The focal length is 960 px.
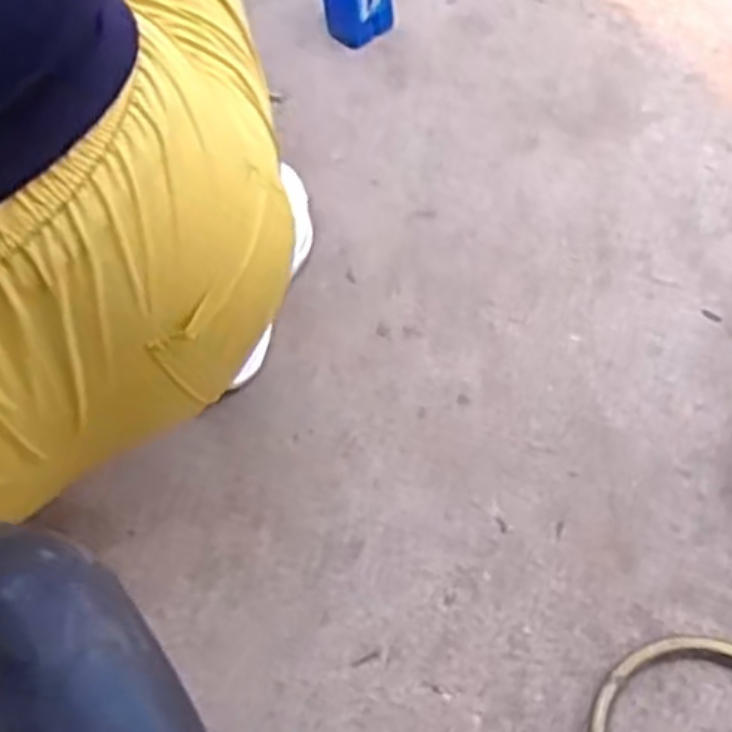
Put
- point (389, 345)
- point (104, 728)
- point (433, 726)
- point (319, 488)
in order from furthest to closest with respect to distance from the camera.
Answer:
point (389, 345)
point (319, 488)
point (433, 726)
point (104, 728)

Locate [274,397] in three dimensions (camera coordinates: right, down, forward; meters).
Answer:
(-0.074, 0.028, 0.813)

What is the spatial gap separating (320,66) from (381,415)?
0.43 metres

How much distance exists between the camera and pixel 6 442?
21.34 inches

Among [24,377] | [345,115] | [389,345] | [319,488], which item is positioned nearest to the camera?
[24,377]

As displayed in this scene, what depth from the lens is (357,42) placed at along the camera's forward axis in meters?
1.07

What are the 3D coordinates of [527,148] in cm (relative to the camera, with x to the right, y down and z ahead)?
(16.4, -21.9, 96.4)

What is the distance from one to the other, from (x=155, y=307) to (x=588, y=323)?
1.414 ft

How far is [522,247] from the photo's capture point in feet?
2.91

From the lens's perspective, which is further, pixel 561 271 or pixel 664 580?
pixel 561 271

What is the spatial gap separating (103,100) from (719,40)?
0.77 metres

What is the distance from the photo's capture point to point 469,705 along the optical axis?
660 millimetres

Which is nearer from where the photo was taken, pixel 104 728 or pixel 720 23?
pixel 104 728

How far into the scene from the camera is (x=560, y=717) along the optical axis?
64.9cm

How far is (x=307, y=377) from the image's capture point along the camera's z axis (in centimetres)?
82.3

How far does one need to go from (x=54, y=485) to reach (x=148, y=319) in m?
0.14

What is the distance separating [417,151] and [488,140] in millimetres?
73

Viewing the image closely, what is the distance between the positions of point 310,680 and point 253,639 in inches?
2.07

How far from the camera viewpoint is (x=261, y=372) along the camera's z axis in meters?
0.83

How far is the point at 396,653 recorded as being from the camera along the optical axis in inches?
26.99

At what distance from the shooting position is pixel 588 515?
731 mm

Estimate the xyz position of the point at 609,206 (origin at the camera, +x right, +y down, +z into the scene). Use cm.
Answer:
(23.4, -15.3, 90.6)

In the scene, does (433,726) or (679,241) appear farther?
(679,241)
